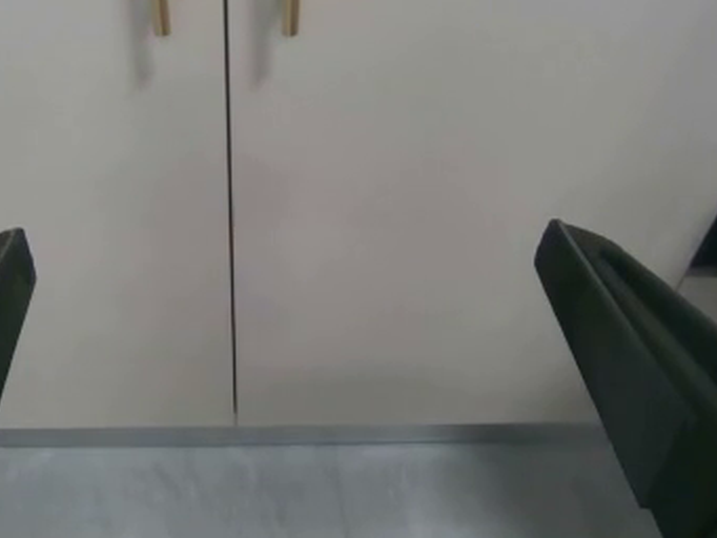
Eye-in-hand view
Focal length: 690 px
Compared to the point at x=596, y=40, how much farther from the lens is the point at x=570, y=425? by 43.0 cm
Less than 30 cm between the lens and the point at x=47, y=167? No.
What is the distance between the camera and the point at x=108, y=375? Approximately 66.6 cm.
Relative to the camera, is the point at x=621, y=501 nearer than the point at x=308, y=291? No.
